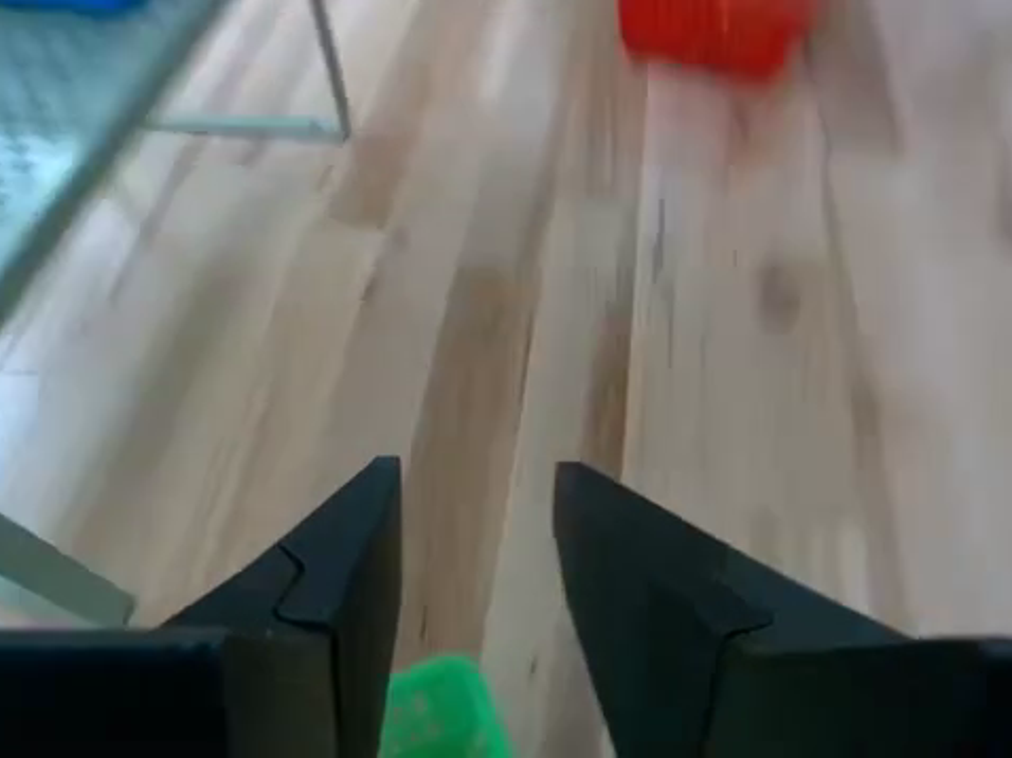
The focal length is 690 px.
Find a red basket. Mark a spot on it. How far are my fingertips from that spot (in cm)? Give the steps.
Where the fingertips would meet: pixel (478, 504), depth ≈ 11.0 cm
Red basket: pixel (733, 34), depth ≈ 37.6 cm
Forward = object depth − fingertip depth = 37.6 − 11.0 = 26.6 cm
Right of the fingertips ≈ 16.6 cm
Down from the fingertips ≈ -21.2 cm
Distance = √(forward² + right² + down²) = √(26.6² + 16.6² + (-21.2)²) = 37.8 cm
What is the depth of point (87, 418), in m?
0.338
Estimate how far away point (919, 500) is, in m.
0.258
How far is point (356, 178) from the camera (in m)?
0.404
